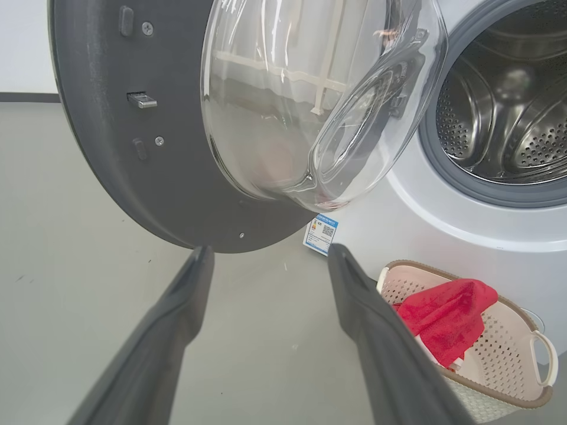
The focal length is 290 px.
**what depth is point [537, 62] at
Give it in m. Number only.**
0.667

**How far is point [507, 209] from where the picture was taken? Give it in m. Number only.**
0.553

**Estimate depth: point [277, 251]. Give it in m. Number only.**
0.738

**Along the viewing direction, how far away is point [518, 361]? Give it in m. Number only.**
0.555

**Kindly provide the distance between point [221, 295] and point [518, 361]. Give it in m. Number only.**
0.616

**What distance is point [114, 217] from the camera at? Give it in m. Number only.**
0.693

